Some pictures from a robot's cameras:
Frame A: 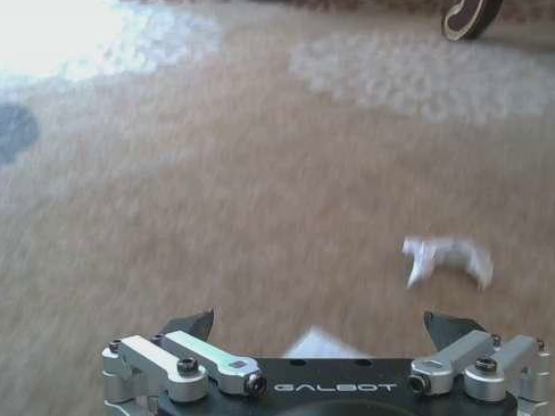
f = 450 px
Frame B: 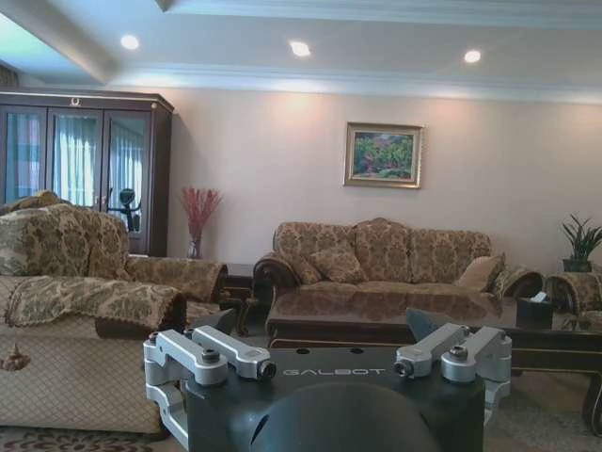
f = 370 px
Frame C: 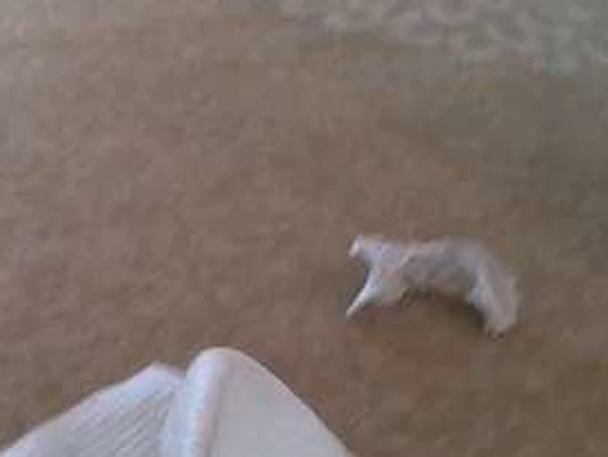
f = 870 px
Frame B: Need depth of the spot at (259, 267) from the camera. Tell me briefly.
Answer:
About 289.3 cm from the camera.
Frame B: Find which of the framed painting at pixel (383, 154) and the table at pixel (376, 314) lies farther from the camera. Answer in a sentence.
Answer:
The framed painting is further away.
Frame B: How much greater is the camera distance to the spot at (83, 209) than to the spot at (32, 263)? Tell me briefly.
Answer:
Roughly 44.6 cm.
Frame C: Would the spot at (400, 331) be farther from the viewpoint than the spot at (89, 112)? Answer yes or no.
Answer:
No
